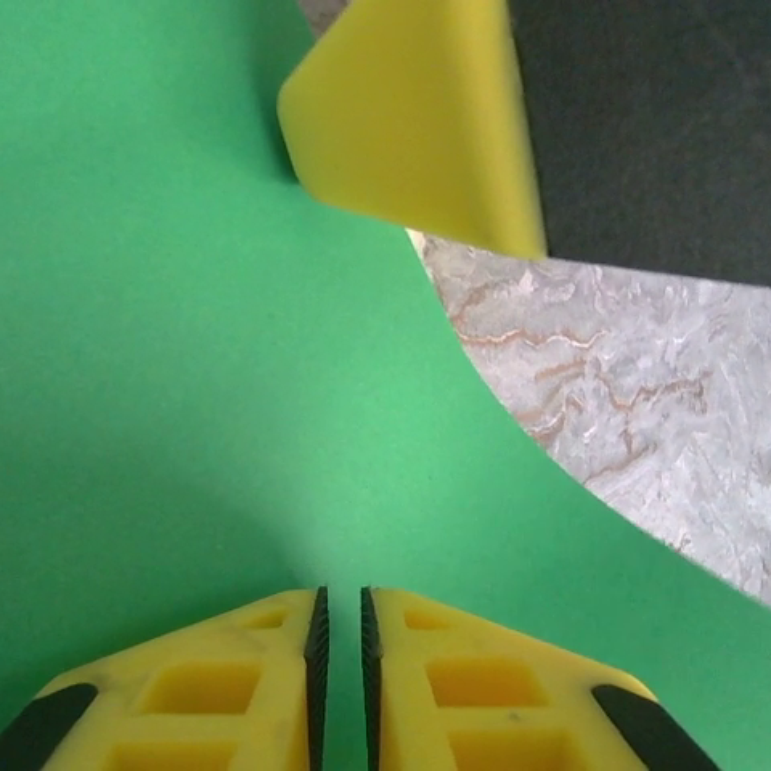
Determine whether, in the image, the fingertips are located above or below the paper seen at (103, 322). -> Below.
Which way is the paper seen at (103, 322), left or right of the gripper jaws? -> Left.
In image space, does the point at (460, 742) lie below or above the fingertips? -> Below.
